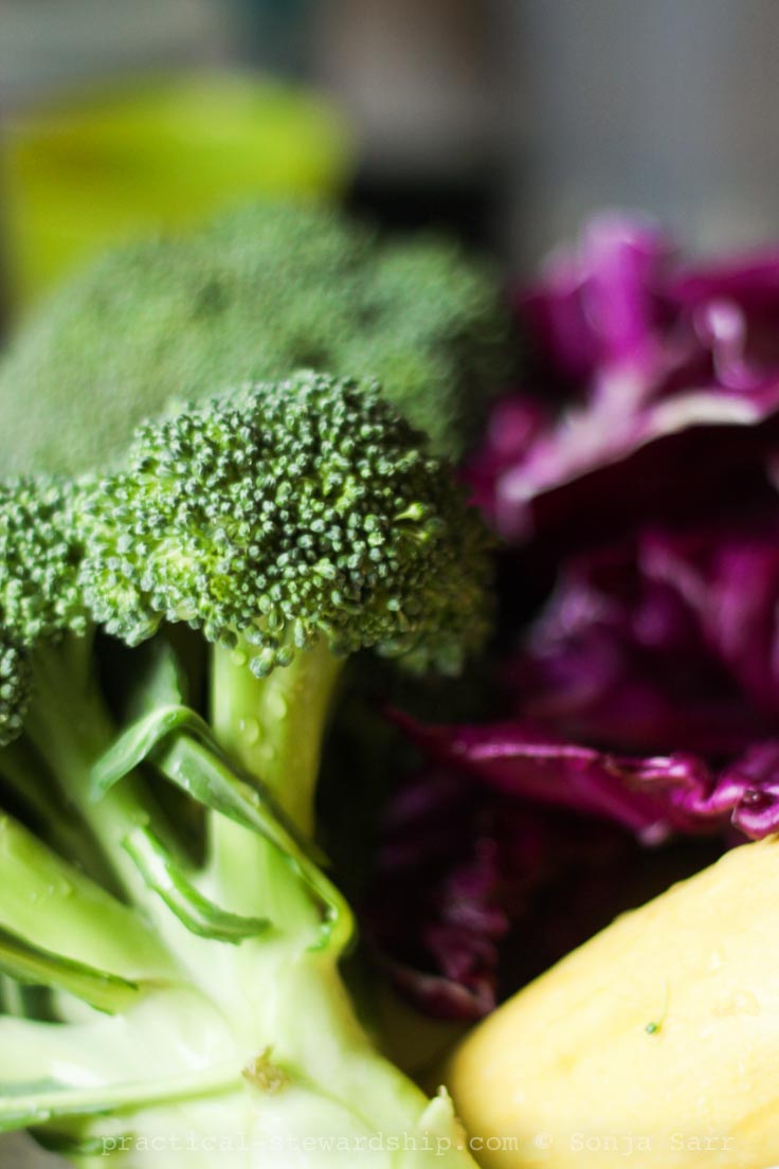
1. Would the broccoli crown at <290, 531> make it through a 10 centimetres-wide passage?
yes
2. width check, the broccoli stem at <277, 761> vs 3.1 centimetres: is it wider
no
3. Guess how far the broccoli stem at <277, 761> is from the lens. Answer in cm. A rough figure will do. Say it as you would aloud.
twenty-eight centimetres
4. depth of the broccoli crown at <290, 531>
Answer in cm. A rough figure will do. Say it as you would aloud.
twenty-six centimetres
